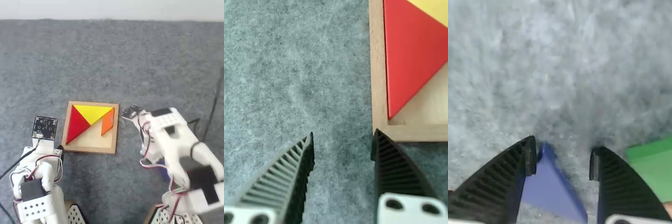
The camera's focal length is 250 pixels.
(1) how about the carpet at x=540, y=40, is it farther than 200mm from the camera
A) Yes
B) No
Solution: B
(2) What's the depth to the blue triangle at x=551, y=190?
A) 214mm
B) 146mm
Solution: B
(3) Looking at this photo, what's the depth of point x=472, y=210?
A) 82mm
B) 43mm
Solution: A
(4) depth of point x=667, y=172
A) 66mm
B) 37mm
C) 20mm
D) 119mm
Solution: D
